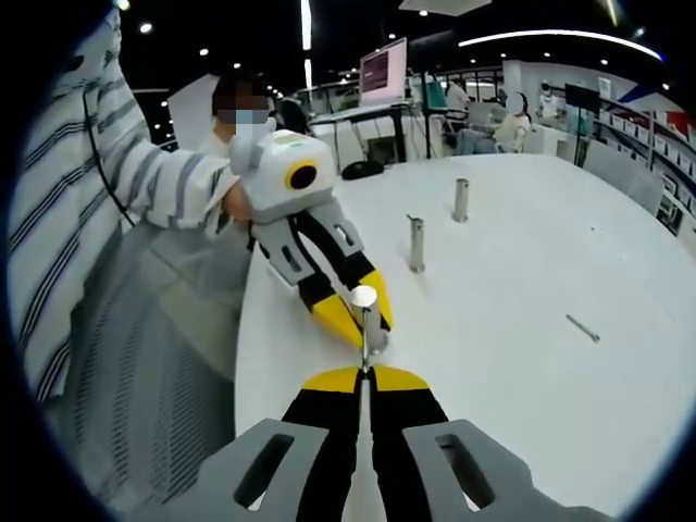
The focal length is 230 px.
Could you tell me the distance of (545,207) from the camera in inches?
13.30

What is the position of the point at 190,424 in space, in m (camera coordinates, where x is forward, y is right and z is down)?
(0.134, -0.160, 0.150)

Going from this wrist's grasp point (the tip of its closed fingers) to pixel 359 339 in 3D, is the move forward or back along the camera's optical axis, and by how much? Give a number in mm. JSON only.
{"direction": "forward", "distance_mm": 38}

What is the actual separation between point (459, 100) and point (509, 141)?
1.742 m

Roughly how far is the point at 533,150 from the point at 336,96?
4.260m

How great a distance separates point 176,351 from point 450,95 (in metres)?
3.825

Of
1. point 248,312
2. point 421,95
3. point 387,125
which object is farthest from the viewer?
point 387,125

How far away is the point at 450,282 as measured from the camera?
0.239m

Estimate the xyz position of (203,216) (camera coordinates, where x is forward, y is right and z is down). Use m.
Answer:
(0.214, -0.176, -0.056)

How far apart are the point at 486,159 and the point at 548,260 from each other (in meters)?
0.520

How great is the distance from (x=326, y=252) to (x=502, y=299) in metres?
0.184

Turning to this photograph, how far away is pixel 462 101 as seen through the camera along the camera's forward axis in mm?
2526

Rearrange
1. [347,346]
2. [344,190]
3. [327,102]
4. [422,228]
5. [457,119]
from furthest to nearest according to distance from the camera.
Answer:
[327,102], [457,119], [344,190], [422,228], [347,346]

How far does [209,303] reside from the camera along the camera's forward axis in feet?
0.796

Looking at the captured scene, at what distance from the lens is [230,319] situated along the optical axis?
257 mm

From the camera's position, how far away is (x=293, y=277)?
0.555ft

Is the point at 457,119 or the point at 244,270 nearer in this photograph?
the point at 244,270

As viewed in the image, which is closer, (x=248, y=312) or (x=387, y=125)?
(x=248, y=312)

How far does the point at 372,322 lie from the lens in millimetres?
162

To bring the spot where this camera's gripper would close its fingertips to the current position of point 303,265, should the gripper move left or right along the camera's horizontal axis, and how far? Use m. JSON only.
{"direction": "left", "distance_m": 0.047}

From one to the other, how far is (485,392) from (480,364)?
0.083 ft

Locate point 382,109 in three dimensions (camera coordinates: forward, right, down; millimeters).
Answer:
(569, 66, -466)

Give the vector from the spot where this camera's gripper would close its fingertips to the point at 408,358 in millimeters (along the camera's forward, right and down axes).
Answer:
(54, 37, 15)

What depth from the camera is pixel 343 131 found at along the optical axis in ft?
3.685

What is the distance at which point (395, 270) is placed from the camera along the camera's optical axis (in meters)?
0.269

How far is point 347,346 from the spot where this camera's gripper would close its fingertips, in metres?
0.075

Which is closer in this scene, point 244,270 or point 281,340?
point 281,340
